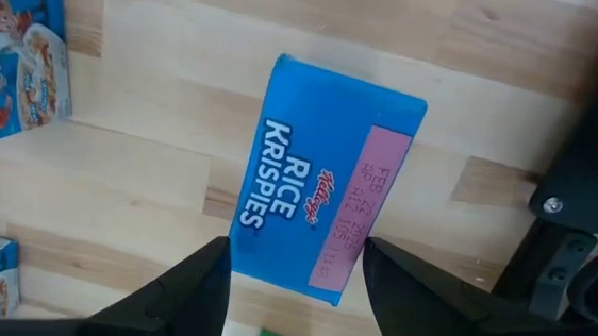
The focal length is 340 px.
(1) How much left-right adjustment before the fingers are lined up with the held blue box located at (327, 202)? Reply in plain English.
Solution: Roughly 7 mm right.
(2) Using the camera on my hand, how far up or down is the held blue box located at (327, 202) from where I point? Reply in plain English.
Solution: Nudge it 17 mm up.
